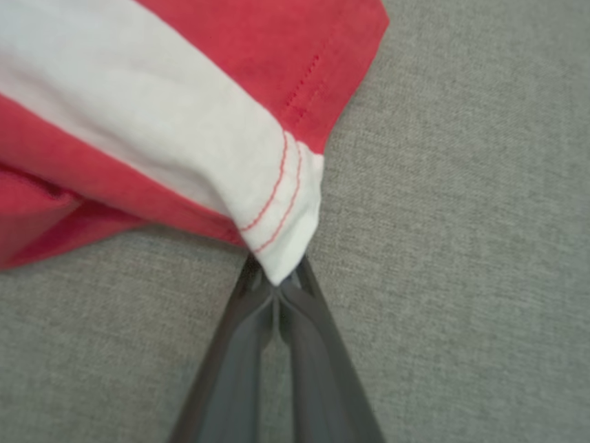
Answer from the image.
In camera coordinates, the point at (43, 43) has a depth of 6.1 cm.
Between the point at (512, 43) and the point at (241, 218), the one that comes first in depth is the point at (241, 218).
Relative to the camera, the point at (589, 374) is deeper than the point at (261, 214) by 3.3 cm.
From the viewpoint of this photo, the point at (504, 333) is 10.8 cm away.
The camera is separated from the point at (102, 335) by 8.9 cm.
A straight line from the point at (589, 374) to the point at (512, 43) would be 12.6 cm long.
